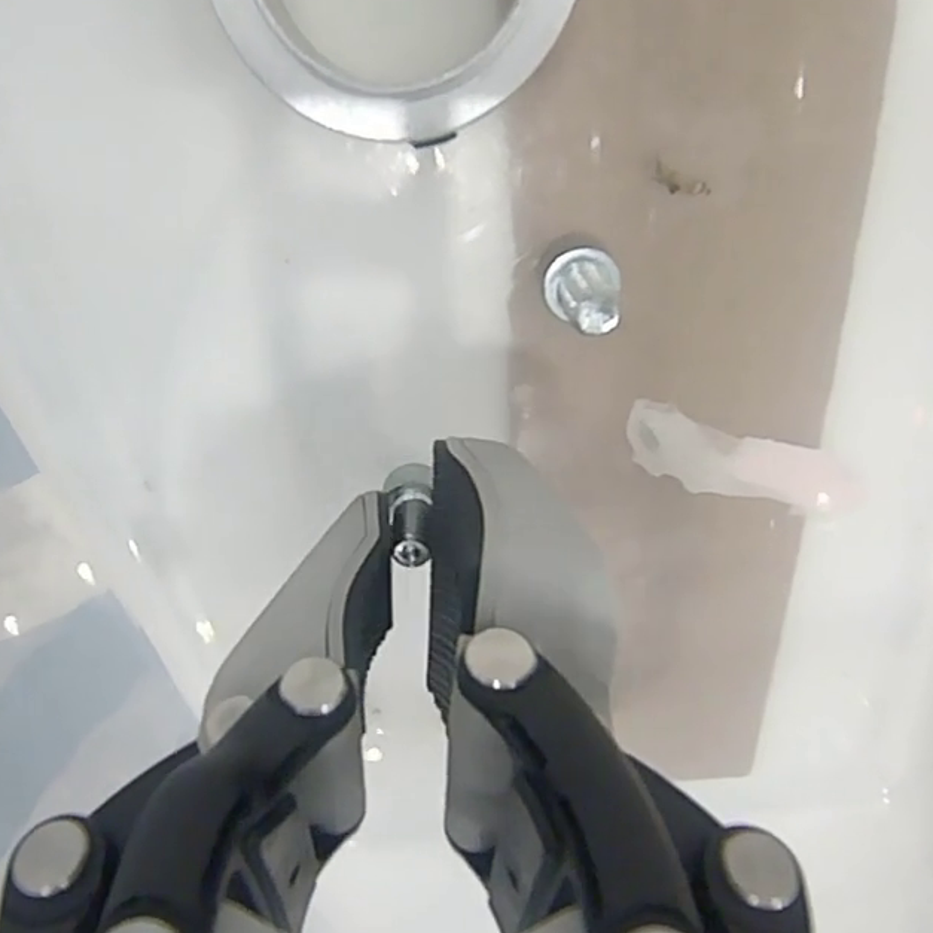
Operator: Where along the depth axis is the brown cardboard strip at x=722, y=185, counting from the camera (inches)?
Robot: It's roughly 4.6 in from the lens.
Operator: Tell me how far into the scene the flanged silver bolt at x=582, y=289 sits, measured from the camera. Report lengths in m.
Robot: Depth: 0.121 m.
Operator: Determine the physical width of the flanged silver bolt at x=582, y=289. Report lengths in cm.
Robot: It measures about 1.3 cm.
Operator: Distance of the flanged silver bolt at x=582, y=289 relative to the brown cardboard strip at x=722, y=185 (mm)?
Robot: Somewhere around 27 mm.
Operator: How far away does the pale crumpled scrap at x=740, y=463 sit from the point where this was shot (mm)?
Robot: That's 142 mm.
